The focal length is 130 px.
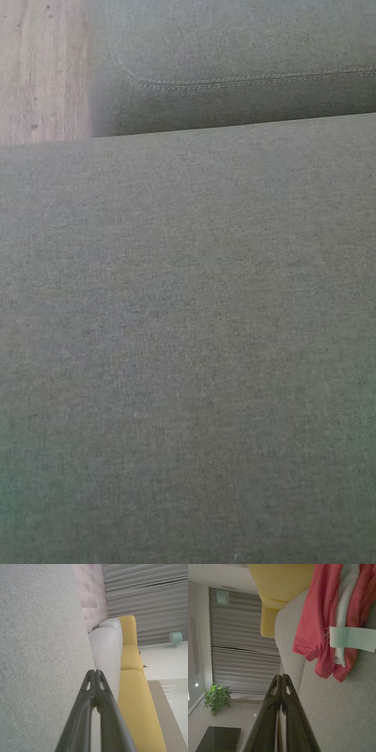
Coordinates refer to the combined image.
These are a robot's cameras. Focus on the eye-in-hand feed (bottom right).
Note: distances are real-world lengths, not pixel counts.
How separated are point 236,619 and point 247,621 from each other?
303 millimetres

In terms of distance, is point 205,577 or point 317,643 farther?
point 205,577

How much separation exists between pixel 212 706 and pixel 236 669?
1224mm

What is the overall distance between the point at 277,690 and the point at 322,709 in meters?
0.190

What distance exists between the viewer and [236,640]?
370.7 centimetres

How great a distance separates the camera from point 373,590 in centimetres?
14.4

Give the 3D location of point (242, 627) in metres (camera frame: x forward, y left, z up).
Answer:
(3.624, 1.104, 0.840)

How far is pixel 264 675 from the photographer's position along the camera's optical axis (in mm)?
4085

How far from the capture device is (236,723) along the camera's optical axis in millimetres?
2945

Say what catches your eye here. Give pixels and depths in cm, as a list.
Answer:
- garment (322, 616): 17.7 cm

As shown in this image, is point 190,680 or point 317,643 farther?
point 190,680

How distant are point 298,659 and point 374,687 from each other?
1.550 feet

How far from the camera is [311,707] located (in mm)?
290

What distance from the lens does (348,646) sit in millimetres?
164

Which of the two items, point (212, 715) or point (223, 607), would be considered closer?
point (212, 715)

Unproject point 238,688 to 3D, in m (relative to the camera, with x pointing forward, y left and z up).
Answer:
(4.125, 1.424, -0.998)

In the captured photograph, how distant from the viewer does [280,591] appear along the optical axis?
3.296 ft

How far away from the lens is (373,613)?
159mm
